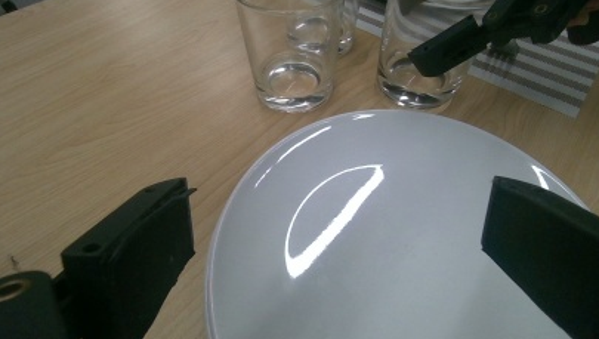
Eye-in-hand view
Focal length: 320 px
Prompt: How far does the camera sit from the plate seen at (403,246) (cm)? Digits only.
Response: 17.8

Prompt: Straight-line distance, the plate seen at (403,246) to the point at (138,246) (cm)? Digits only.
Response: 14.8

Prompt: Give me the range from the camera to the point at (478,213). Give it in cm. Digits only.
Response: 18.7

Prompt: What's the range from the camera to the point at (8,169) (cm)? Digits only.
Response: 22.5

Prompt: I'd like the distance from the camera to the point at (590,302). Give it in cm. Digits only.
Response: 6.3

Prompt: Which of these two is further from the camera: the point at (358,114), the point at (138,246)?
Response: point at (358,114)

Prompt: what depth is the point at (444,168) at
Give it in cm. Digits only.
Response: 20.4

